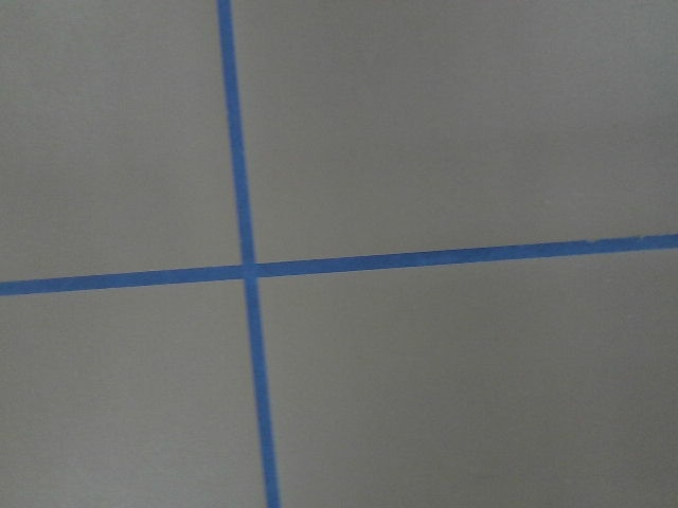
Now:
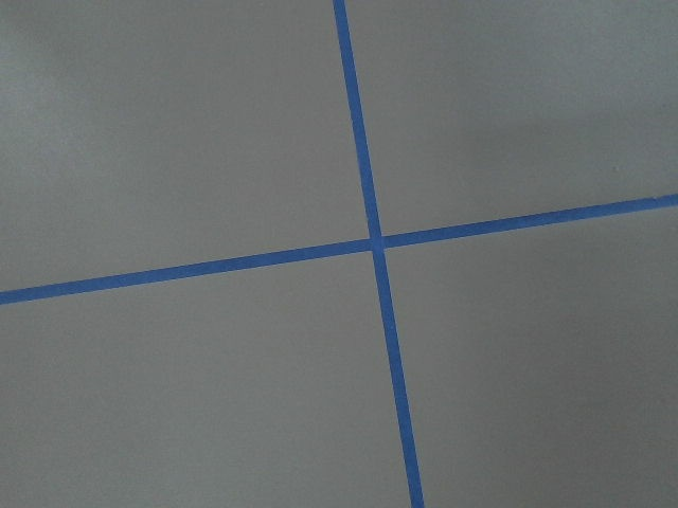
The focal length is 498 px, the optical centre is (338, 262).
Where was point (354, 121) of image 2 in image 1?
[234, 123]
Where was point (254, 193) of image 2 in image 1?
[116, 202]
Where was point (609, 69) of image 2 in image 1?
[553, 75]
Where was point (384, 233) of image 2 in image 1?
[257, 260]
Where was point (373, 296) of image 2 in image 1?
[240, 332]
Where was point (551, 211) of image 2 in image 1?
[459, 248]
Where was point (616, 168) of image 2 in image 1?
[545, 201]
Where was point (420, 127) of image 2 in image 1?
[311, 135]
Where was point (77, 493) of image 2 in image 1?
out of view
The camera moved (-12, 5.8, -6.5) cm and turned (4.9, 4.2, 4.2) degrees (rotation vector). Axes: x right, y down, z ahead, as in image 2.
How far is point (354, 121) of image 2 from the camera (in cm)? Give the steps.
In image 1: (234, 123)
Lens distortion: small
Corrected for the turn = (234, 123) rotated by (-4.9, -4.2, -4.2) degrees = (189, 175)
Parallax in x = 189 - 354 = -165 px
Pixels from centre = 189 - 338 = -149 px
Depth = (focal length * move right - pixels from centre * move ahead) / parallax = (498 * (-12) - (-149) * (-6.5)) / (-165) = (-5976 - 968.5) / (-165) = -6944.5 / (-165) = 42.1 cm
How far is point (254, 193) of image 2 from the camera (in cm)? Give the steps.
In image 1: (116, 202)
Lens distortion: small
Corrected for the turn = (116, 202) rotated by (-4.9, -4.2, -4.2) degrees = (70, 262)
Parallax in x = 70 - 254 = -184 px
Pixels from centre = 70 - 338 = -268 px
Depth = (focal length * move right - pixels from centre * move ahead) / parallax = (498 * (-12) - (-268) * (-6.5)) / (-184) = (-5976 - 1742) / (-184) = -7718 / (-184) = 41.9 cm
